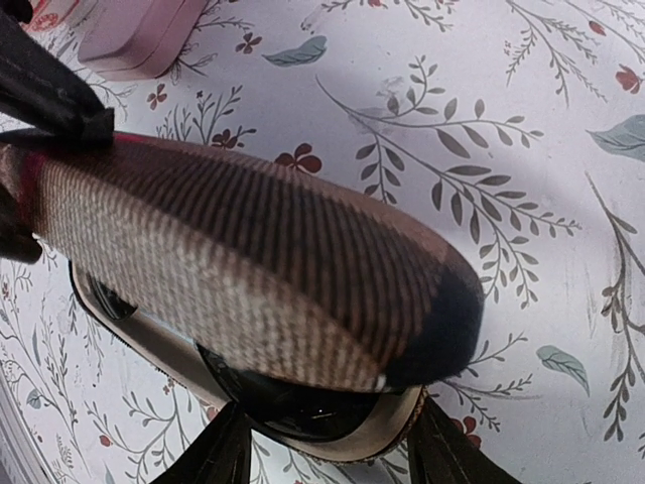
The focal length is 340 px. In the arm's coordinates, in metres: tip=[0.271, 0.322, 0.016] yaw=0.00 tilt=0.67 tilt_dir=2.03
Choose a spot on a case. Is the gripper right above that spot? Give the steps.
Case: at (137, 37)
Where the gripper would land: (328, 416)
Error right in the image: about -0.082 m
Error up in the image: about 0.150 m
Image right, in the arm's axes = (cos(yaw), sin(yaw)) = (cos(0.00), sin(0.00)) = (1.000, 0.000)
Image up, in the arm's axes = (-sin(yaw), cos(yaw)) = (0.000, 1.000)
Move = error right * image right + error up * image up = -0.082 * (1.000, 0.000) + 0.150 * (0.000, 1.000) = (-0.082, 0.150) m
Target = tip + move = (0.271, 0.322) + (-0.082, 0.150) = (0.189, 0.472) m
Length of the move = sqrt((-0.082)^2 + 0.150^2) = 0.171 m
Lined up (within 0.02 m)? 0.171 >= 0.02, so no
